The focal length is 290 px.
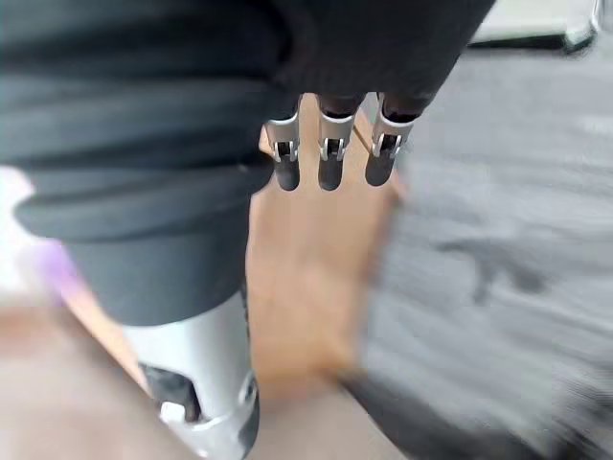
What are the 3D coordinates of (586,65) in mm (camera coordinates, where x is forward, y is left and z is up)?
(442, -452, 277)

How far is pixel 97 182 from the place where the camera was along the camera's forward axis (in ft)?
0.149

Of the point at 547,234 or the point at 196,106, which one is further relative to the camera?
the point at 547,234

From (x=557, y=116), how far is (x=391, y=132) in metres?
0.513

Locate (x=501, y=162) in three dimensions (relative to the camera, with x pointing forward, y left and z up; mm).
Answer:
(485, -338, 133)

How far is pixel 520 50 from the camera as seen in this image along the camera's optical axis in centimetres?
49.3

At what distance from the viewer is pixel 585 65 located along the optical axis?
442 mm

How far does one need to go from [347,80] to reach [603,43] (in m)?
0.653

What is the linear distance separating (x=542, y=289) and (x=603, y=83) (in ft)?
1.084

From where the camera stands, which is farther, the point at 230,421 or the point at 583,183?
the point at 583,183

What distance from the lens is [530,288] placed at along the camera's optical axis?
1.420 ft

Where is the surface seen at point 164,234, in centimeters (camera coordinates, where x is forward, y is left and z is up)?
(5.1, 2.4, 0.1)

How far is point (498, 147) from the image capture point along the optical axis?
491 millimetres

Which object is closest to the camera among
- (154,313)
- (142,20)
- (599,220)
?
(142,20)

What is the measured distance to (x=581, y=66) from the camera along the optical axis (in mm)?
445

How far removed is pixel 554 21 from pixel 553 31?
0.58 inches

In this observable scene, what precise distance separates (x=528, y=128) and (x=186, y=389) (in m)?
0.612

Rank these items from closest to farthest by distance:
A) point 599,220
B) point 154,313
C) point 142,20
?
1. point 142,20
2. point 154,313
3. point 599,220

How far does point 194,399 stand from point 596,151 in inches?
24.09

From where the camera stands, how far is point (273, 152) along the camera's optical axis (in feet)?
0.430

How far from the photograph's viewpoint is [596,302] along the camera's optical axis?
1.282 ft

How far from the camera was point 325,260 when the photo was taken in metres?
0.429

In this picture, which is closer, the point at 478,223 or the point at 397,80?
the point at 397,80
